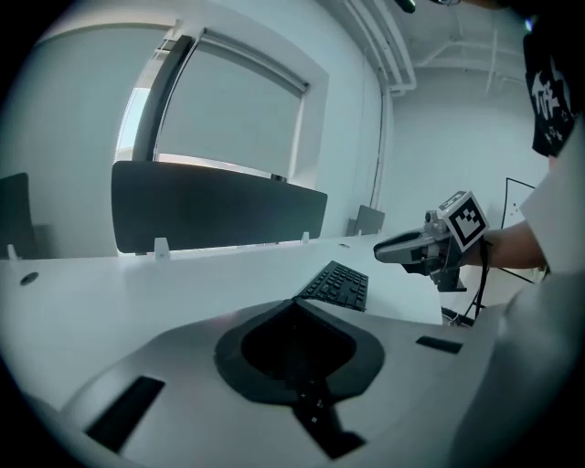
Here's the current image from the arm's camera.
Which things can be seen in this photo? There is a white desk, a black keyboard, dark desk dividers, a window with a blind, ceiling pipes, and a person's arm with a gripper device bearing a square black-and-white marker.
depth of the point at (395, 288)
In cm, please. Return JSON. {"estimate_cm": 35.0}
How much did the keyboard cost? The photo can't tell.
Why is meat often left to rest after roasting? Resting helps the meat hold on to its juices when it is sliced.
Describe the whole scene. A wide fisheye view shows a bright room with a white desk, dark dividers, and a window covered by a blind. A keyboard rests on the desk, and on the right a person's arm is next to a handheld gripper device with a black-and-white marker. Part of the camera's own gripper fills the foreground.
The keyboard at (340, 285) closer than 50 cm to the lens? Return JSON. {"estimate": true}
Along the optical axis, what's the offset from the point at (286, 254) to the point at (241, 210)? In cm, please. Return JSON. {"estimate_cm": -7.1}
